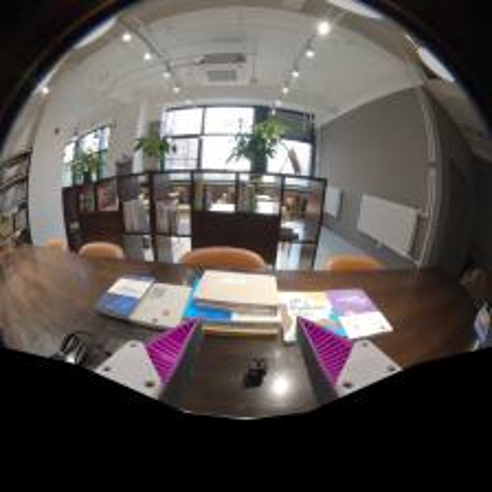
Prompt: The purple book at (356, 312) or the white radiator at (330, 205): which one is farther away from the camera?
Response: The white radiator.

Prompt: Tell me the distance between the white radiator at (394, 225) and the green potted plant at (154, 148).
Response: 134.2 inches.

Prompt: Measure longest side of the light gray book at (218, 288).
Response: 9.1 inches.

